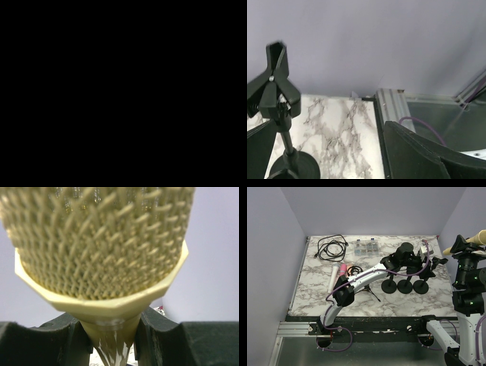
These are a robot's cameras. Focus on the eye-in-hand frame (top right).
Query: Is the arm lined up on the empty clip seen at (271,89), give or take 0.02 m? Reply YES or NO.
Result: NO.
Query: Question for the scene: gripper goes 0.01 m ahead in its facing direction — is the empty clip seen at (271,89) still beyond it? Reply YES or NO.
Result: YES.
